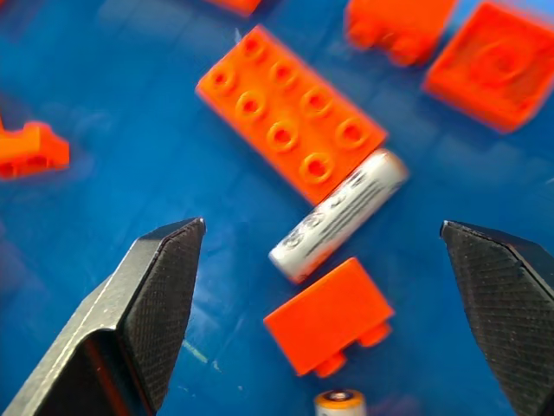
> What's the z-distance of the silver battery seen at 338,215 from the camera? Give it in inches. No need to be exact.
4 in
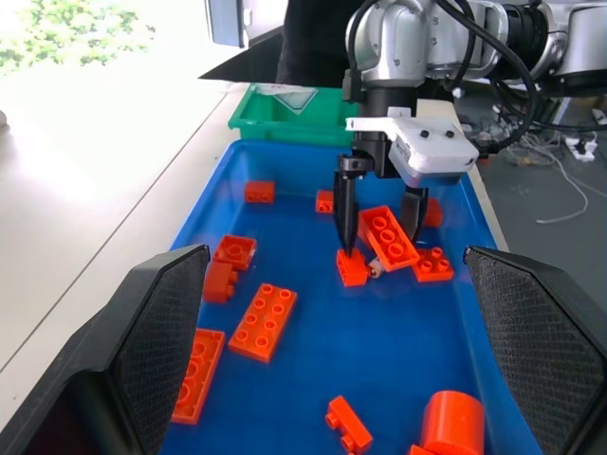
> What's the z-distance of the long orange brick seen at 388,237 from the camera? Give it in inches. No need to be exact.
12 in
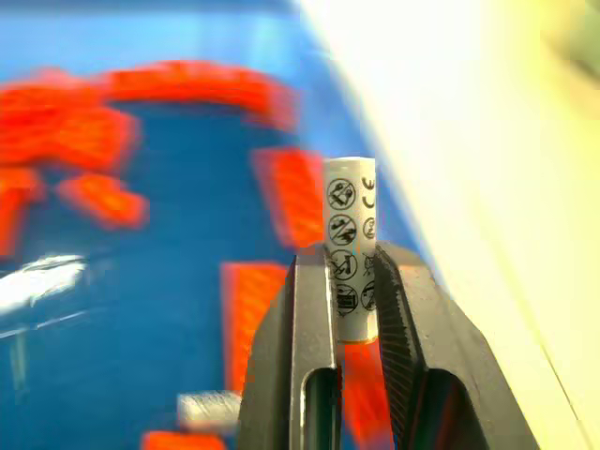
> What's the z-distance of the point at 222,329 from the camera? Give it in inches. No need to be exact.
6 in
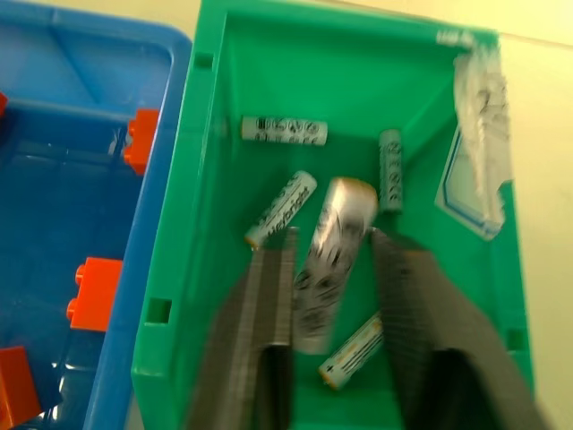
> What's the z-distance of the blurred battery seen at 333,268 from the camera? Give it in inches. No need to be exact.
4 in
